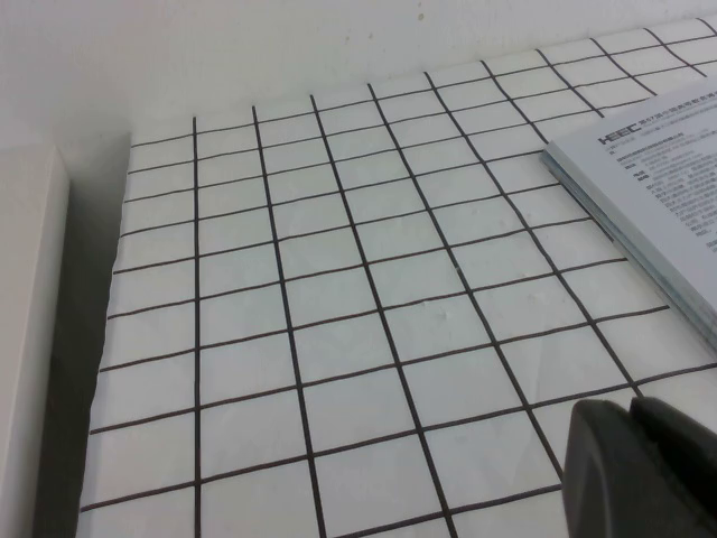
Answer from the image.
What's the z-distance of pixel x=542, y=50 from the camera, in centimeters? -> 56.5 centimeters.
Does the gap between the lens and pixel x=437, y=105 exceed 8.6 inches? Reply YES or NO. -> YES.
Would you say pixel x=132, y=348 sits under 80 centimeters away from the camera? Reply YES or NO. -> YES.
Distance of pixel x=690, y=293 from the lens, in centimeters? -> 33.7 centimeters.
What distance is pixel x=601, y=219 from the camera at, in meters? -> 0.392 meters.
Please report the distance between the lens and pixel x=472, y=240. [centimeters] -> 39.3 centimeters.
